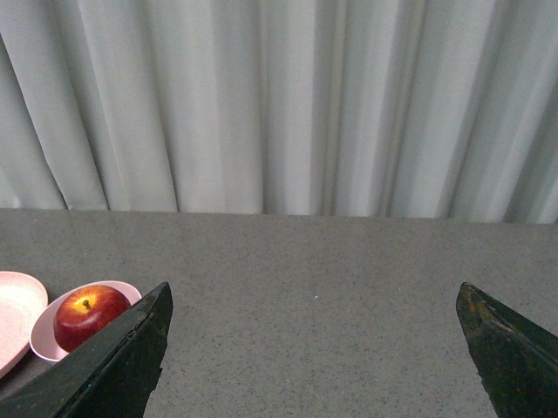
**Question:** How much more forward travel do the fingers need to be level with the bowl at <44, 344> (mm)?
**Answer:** around 190 mm

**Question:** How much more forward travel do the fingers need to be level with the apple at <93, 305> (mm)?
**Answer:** around 197 mm

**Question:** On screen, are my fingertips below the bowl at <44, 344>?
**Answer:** no

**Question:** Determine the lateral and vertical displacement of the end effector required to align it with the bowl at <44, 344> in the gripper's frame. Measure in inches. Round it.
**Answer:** left by 11 in; down by 10 in

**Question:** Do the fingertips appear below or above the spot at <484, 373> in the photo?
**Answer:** above

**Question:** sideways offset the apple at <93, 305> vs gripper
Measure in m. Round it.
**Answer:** left by 0.21 m

